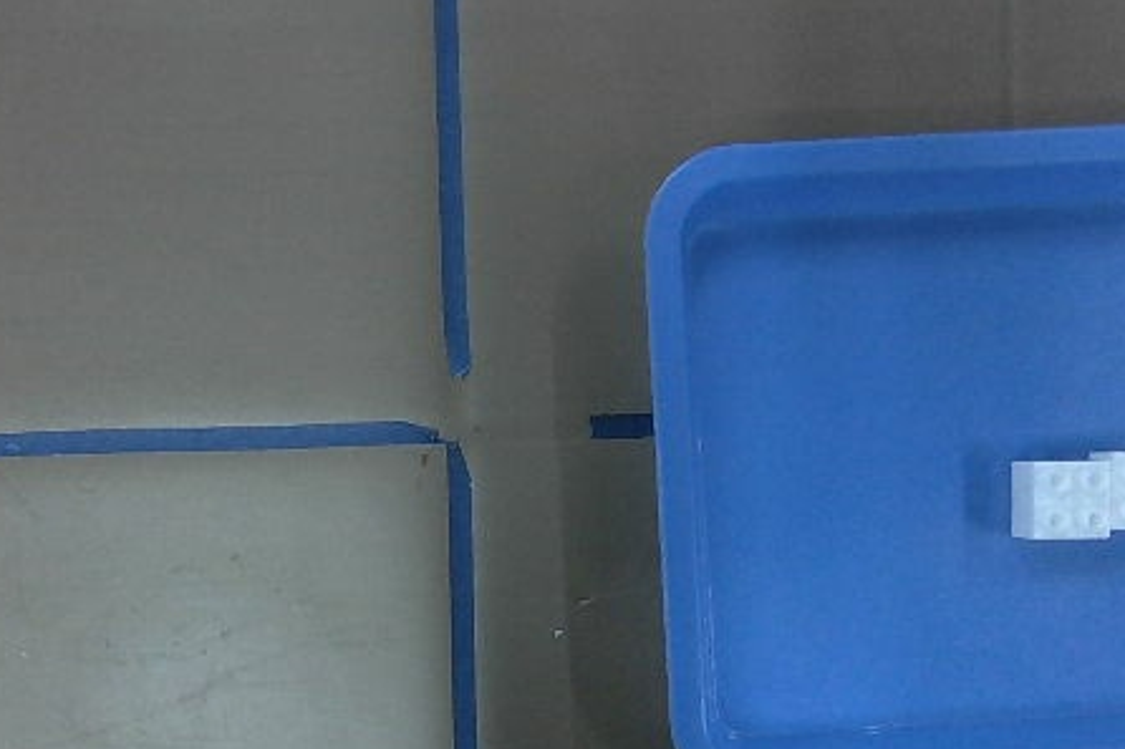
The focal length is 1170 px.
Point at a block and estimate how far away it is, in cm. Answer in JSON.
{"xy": [1058, 498], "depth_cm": 48.0}
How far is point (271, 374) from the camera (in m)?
0.495
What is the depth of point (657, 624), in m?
0.501
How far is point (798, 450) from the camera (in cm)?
49.8
